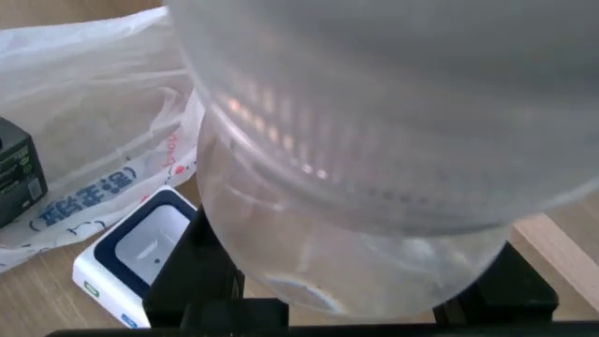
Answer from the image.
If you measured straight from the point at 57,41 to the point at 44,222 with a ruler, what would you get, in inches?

Around 6.7 inches

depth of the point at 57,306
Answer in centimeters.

Around 28.0 centimeters

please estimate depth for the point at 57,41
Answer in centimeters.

Around 27.8 centimeters

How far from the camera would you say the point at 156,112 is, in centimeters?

Around 38.5 centimeters

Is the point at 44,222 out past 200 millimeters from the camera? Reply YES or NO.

YES

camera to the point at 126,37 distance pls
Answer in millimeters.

Around 322 millimeters

